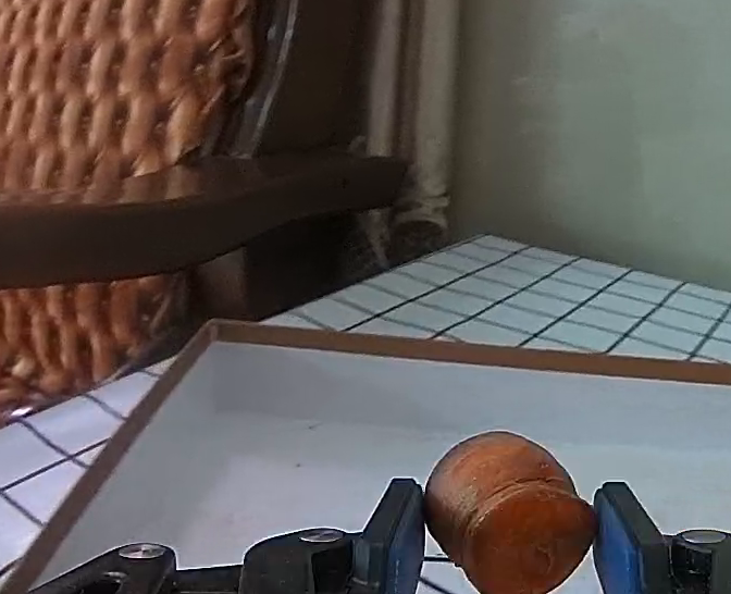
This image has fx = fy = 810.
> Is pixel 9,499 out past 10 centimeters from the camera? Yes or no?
yes
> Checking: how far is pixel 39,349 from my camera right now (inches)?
around 29.9 inches
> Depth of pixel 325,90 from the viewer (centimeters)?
around 68.5 centimeters
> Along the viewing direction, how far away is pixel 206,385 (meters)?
around 0.359 meters
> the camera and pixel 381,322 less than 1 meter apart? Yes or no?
yes
